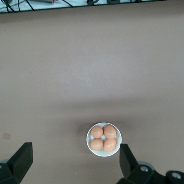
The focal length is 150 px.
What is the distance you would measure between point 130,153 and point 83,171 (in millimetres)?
505

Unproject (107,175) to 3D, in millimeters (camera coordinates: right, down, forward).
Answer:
(57, 315, 560)

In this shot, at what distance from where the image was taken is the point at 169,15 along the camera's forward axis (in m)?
0.53

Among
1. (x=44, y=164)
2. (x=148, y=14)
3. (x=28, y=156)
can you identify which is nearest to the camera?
(x=28, y=156)

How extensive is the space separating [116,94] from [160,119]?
185 millimetres

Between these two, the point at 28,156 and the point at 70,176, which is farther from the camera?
the point at 70,176

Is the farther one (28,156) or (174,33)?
(174,33)

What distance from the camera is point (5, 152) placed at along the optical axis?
559 millimetres

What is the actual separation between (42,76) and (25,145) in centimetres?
43.5

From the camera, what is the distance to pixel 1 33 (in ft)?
1.76

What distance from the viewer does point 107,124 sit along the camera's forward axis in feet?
1.74

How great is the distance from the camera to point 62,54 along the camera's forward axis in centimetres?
53.7

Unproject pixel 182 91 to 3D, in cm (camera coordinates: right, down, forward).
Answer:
(32.6, -0.1, 54.0)

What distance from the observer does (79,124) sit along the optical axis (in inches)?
21.67

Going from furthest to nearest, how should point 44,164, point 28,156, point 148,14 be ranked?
point 44,164, point 148,14, point 28,156

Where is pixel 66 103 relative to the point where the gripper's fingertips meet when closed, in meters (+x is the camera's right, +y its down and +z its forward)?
(-0.080, -0.019, 0.384)

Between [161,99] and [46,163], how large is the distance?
0.49 metres

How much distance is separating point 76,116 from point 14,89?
256mm

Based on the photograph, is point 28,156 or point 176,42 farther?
point 176,42

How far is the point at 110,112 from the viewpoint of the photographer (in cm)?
54.7

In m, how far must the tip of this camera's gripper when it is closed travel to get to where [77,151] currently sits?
0.43

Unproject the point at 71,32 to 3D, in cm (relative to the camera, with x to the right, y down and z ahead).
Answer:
(-7.4, -21.4, 53.2)

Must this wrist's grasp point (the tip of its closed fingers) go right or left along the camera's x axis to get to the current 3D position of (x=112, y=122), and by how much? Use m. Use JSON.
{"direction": "right", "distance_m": 0.093}

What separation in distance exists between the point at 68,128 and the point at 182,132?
417mm

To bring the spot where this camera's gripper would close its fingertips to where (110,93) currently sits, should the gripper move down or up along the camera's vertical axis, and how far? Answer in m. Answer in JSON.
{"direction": "up", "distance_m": 0.055}

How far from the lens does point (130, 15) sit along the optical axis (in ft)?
1.73

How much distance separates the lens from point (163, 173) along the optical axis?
55.7cm
